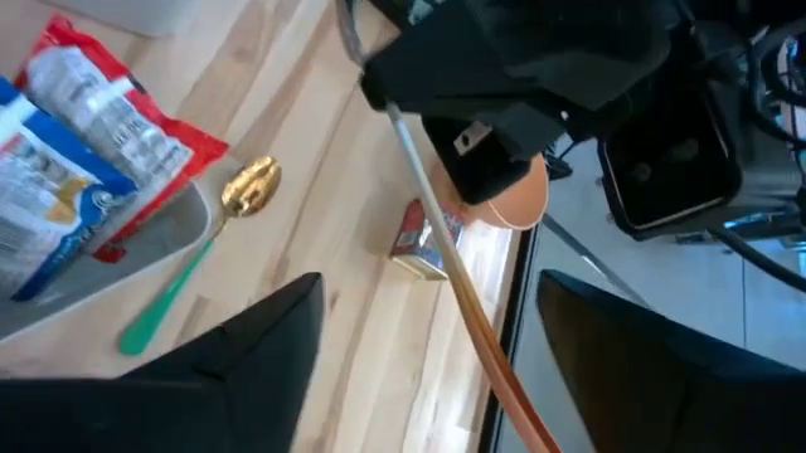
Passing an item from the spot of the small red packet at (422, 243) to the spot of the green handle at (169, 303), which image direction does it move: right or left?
left

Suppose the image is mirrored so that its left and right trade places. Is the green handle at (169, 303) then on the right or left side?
right

